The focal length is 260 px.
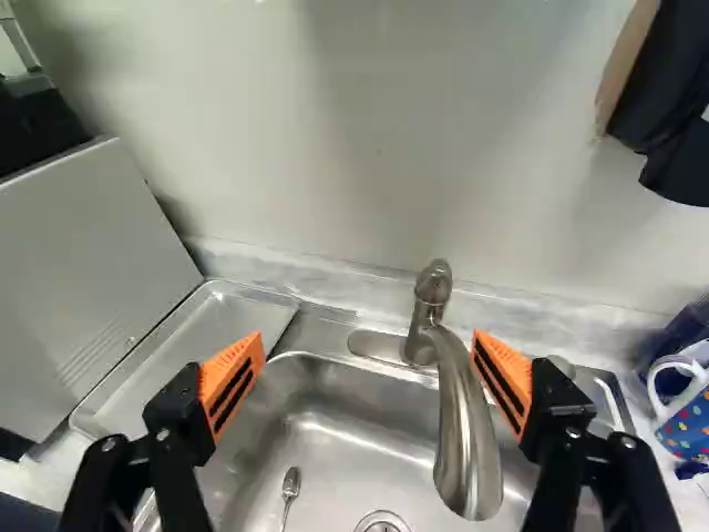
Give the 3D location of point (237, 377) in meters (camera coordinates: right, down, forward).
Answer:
(-0.072, 0.056, 0.147)

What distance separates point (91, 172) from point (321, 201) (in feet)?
1.03

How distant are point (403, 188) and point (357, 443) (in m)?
0.49

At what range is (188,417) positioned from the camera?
0.356 ft

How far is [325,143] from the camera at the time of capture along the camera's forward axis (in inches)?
14.22

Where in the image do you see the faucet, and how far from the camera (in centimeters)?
(453, 410), 20.6 centimeters

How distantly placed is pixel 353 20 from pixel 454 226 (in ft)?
0.89

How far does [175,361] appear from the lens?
1.497 ft

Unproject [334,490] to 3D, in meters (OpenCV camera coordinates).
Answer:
(-0.059, 0.393, 0.480)

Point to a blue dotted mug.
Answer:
(689, 421)

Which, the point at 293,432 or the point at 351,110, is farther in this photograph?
the point at 293,432

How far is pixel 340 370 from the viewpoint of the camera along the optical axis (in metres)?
0.46

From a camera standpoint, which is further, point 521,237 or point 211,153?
point 211,153

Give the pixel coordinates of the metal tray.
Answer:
[198,353]

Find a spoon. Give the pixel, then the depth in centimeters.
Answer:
(289, 484), 48.3 centimeters

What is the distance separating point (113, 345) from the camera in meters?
0.41

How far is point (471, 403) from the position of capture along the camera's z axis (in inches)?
8.05

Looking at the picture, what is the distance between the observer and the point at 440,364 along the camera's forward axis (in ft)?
0.79

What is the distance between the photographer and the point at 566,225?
0.34 m

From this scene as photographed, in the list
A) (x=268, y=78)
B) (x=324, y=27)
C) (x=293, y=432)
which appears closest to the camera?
(x=324, y=27)

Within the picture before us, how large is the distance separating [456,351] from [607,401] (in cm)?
33.7
